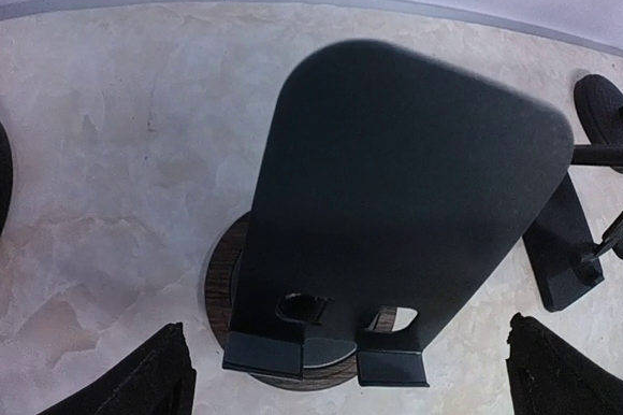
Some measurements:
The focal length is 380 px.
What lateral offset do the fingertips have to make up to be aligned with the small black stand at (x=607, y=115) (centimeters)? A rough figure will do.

26 centimeters to the right

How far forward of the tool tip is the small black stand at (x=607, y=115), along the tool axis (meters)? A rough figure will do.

0.23 meters

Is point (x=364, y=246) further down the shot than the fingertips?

no

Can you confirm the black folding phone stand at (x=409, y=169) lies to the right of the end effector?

yes

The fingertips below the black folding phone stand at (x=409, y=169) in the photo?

yes

